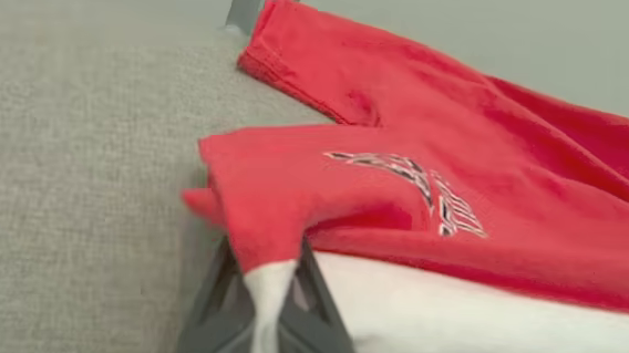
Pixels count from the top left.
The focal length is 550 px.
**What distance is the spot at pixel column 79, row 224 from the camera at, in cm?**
Depth: 16.6 cm.

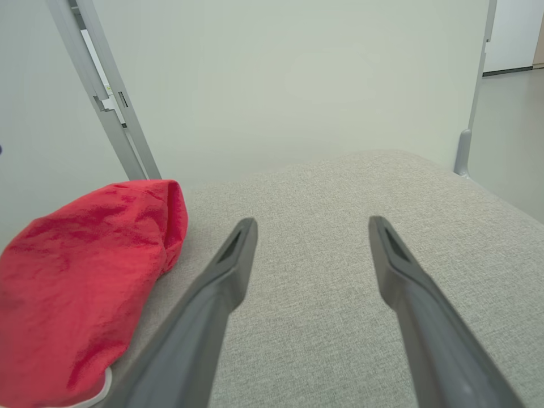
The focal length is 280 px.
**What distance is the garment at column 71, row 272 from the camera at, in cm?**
Depth: 22.5 cm.

